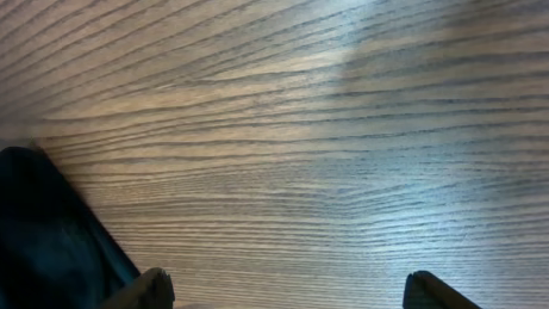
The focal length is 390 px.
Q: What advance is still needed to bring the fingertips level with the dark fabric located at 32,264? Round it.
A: about 14 centimeters
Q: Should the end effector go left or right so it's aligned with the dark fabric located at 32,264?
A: left
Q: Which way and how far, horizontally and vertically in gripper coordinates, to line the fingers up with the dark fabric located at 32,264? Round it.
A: 18 centimeters left, 12 centimeters down
